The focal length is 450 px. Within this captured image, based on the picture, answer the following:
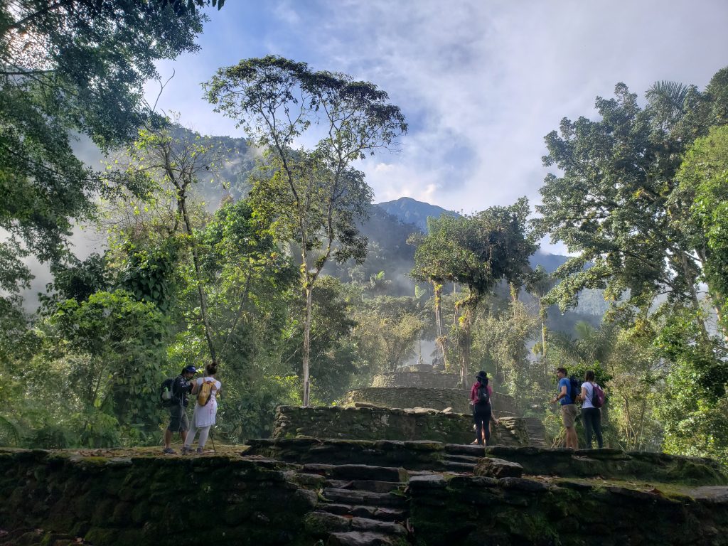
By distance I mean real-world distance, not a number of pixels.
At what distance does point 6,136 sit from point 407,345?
99.0 feet

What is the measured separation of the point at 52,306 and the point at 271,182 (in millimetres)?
7534

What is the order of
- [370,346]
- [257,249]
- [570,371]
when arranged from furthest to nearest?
[370,346] > [257,249] > [570,371]

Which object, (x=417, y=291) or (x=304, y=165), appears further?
(x=417, y=291)

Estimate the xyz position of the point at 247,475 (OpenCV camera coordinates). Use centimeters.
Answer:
(-121, 211, 467)

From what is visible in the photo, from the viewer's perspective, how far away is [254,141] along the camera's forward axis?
1585cm

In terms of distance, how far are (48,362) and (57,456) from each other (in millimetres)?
5850

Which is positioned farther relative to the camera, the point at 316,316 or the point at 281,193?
the point at 316,316

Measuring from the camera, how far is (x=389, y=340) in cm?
3616

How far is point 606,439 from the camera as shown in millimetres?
15711

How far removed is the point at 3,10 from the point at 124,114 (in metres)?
6.04

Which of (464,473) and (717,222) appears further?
(717,222)

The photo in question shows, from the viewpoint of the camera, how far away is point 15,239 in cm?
1508

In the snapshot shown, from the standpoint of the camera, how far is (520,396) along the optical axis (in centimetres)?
3359

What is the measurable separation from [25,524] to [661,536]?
735cm

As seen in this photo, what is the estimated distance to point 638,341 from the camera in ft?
59.1

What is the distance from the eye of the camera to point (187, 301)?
1719cm

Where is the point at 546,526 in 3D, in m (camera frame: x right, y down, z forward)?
(1.69, 2.35, 4.16)

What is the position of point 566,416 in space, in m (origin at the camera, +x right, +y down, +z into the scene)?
(3.74, 2.65, 8.26)

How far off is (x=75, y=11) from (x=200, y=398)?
1609 cm

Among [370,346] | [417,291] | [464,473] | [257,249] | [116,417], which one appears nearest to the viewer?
[464,473]

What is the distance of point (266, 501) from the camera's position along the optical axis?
4508 millimetres

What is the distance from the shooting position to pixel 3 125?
520 inches
